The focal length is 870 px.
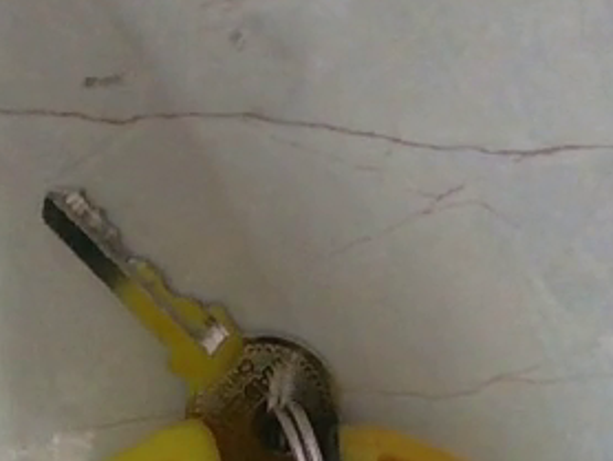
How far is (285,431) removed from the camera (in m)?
0.091

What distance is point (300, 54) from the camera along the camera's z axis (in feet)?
0.278

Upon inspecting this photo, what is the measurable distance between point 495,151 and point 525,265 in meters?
0.013

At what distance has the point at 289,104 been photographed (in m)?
0.086

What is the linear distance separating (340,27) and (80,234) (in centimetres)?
3.4

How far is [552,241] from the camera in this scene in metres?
0.090

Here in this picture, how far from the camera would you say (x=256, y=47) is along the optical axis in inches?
3.33

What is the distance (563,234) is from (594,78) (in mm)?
16

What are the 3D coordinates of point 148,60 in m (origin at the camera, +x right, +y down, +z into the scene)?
(-0.016, -0.017, 0.085)

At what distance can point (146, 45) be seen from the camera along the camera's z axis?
0.278 feet

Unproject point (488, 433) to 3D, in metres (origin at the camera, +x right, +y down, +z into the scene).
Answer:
(0.020, 0.022, 0.097)

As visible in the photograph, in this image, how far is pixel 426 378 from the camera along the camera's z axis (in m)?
0.095

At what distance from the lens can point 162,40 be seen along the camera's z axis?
0.277ft

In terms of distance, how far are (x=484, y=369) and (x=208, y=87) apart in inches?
1.64

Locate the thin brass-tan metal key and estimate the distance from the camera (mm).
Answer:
[142, 281], 91 mm
